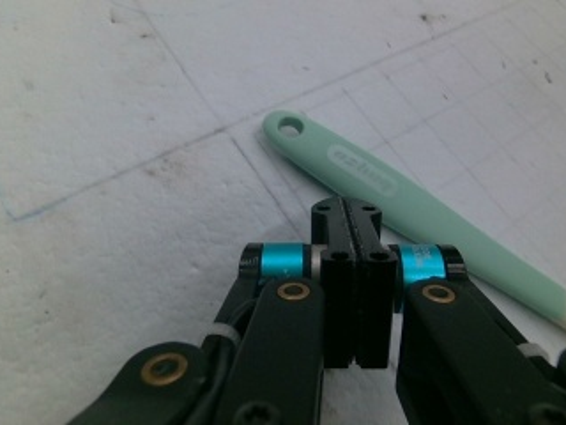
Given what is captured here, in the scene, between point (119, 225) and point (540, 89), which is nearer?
point (119, 225)

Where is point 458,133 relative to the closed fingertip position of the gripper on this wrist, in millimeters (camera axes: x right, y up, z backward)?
(48, 36, -24)

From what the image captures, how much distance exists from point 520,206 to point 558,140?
0.039 metres

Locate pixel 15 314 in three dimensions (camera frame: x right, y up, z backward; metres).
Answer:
(-0.063, -0.024, -0.094)

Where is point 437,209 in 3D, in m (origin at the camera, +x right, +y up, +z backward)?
(0.043, 0.001, -0.104)

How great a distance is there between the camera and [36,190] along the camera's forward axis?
0.354ft

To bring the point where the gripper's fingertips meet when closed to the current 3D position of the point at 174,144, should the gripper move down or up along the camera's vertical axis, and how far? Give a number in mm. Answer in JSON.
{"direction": "up", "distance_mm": 28}

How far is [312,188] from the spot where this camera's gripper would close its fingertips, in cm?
1.8

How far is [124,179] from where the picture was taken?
0.113 meters

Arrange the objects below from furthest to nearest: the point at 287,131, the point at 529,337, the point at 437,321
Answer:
the point at 287,131, the point at 529,337, the point at 437,321

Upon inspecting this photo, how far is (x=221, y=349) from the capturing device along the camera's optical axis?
6.2 cm

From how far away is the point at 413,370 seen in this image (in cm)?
6.7

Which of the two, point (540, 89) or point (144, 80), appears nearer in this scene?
point (144, 80)

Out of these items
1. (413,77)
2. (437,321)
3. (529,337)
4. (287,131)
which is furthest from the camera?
(413,77)

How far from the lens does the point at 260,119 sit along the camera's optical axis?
0.420 ft

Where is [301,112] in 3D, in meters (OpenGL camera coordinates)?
(0.007, 0.034, -0.131)

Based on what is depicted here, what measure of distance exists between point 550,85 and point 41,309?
198 millimetres

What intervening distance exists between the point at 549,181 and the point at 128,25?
16.1cm

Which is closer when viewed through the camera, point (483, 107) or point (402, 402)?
point (402, 402)

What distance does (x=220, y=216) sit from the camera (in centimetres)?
11.1

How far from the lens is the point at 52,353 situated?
0.092 m

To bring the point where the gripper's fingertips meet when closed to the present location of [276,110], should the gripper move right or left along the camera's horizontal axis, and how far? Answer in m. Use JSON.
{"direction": "left", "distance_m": 0.018}

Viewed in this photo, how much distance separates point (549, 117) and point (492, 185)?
0.158ft

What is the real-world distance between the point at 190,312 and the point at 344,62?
0.105 m

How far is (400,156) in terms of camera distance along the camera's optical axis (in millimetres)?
129

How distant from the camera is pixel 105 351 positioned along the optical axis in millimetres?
93

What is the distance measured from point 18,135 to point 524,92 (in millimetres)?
181
